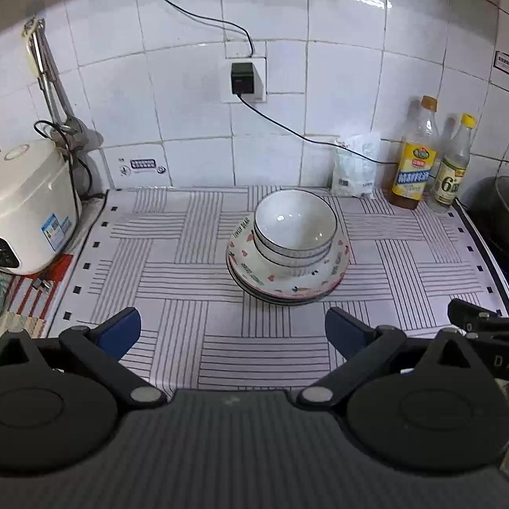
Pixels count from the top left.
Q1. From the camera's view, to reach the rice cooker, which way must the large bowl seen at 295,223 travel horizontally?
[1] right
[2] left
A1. [2] left

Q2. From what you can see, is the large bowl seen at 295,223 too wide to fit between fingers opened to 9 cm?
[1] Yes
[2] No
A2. [1] Yes

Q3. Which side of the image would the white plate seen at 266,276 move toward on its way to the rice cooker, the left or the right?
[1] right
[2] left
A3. [2] left

